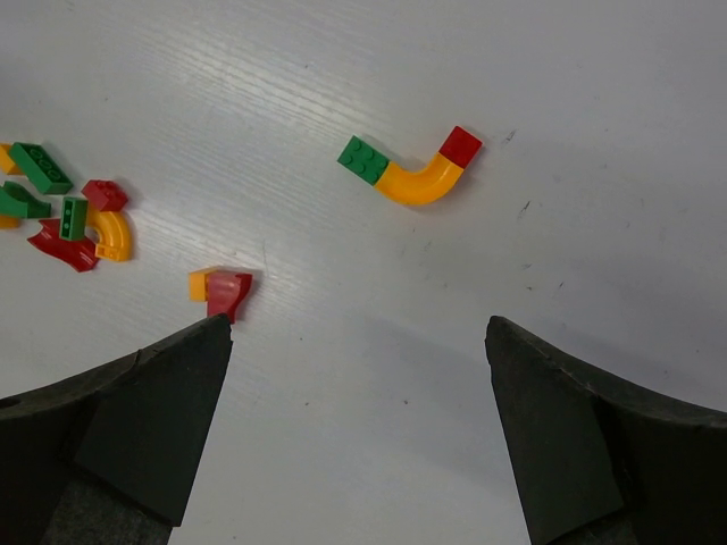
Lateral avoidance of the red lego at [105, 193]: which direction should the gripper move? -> Right
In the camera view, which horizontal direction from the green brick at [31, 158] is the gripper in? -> Right
